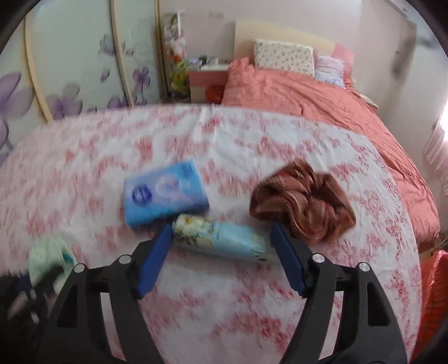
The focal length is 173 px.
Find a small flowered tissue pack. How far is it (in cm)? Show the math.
Pixel: (221, 238)
Opposite edges: (219, 256), (225, 222)
Span in pixels = √((225 - 219)² + (256 - 222)²) = 35 px
True span ≈ 2.5 cm
Depth = focal length × true span / span in pixels = 173 × 2.5 / 35 = 12.4 cm
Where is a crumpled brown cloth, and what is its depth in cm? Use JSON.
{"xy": [302, 201], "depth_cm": 11.9}
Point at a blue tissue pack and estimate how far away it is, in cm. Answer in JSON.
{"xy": [165, 196], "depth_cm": 13.6}
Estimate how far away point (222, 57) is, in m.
1.63
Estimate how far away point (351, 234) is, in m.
0.13
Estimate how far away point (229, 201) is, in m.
0.16
